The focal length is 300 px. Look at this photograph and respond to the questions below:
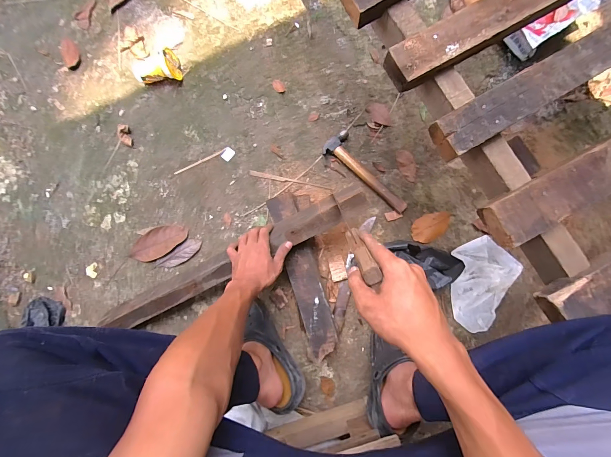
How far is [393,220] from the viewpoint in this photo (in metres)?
0.742

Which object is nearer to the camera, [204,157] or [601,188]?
[601,188]

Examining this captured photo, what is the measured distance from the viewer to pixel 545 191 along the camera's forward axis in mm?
412

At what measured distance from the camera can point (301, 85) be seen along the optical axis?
2.503 feet

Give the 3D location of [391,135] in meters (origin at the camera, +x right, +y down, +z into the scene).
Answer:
(0.215, -0.233, 0.754)

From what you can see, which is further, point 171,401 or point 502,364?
point 502,364

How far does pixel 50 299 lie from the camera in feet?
2.416

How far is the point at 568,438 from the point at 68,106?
1091 mm

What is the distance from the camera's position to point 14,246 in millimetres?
749

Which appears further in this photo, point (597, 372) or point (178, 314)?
point (178, 314)

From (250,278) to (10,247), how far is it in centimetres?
67.0

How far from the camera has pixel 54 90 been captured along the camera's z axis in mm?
764

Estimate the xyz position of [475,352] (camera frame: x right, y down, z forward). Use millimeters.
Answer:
(275, 200, 491)

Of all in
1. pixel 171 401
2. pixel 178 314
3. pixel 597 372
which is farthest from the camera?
pixel 178 314

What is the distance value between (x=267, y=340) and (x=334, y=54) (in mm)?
696

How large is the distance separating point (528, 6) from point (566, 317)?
439 millimetres

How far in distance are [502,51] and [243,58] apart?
65.9 cm

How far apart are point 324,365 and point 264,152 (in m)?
0.536

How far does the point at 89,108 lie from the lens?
2.497ft

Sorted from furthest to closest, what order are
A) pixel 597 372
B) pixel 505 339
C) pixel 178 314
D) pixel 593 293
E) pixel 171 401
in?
pixel 178 314 → pixel 505 339 → pixel 593 293 → pixel 597 372 → pixel 171 401

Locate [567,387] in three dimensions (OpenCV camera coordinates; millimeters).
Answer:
(275, 168, 318)

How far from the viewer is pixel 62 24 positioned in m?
0.768

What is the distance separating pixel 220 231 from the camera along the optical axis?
2.447 feet
